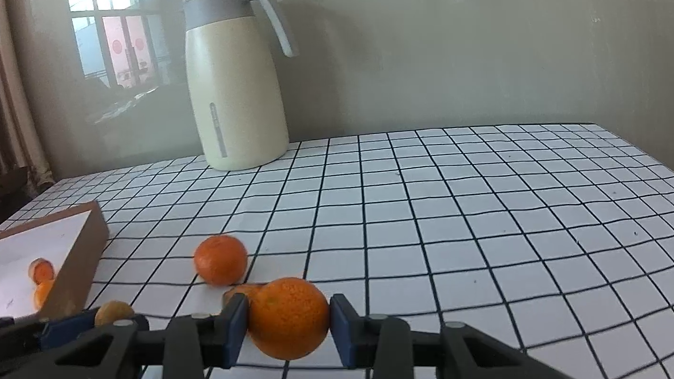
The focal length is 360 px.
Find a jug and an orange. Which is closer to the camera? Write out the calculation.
Jug: pixel (235, 96), depth: about 45.8 cm
Orange: pixel (288, 316), depth: about 12.3 cm
Compare the depths: 12.3 < 45.8
Answer: orange
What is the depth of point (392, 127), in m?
0.57
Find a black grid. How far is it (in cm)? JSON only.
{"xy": [535, 235], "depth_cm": 25.0}
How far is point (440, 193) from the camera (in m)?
0.35
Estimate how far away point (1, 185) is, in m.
0.59
